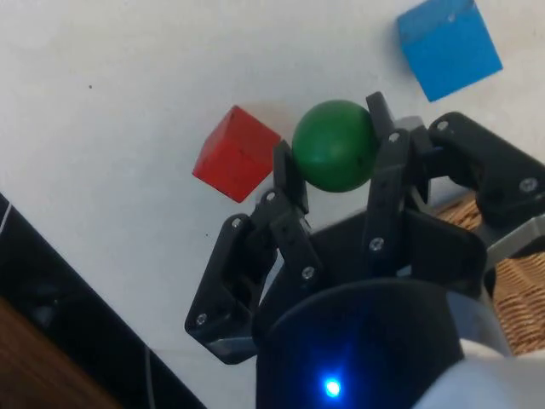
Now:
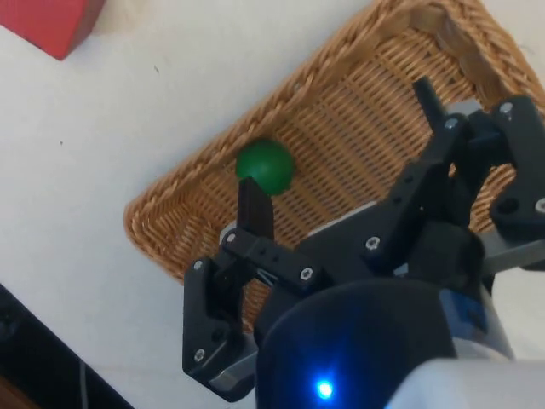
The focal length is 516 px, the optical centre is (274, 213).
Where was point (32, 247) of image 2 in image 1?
[162, 302]
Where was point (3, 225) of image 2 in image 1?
[142, 285]
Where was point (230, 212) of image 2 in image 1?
hidden
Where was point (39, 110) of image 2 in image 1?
[195, 213]
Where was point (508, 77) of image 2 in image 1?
out of view
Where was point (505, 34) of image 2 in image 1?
out of view
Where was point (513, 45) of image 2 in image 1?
out of view
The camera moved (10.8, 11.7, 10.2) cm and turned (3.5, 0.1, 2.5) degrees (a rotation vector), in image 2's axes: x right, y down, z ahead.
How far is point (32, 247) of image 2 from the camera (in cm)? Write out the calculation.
In image 1: (162, 302)
Lens distortion: small
Without the rotation = (162, 302) rotated by (-3.5, -0.1, -2.5) degrees = (164, 340)
Disparity in x = 164 - 32 = 132 px
Pixels from centre = 164 - 274 = -110 px
Depth = (focal length * move right - pixels from centre * move ahead) / disparity = (516 * 10.8 - (-110) * 10.2) / 132 = (5572.8 - (-1122)) / 132 = 6694.8 / 132 = 50.7 cm
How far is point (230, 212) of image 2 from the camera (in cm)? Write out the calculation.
In image 1: hidden, so can't triangulate
Estimated depth ≈ 44.5 cm
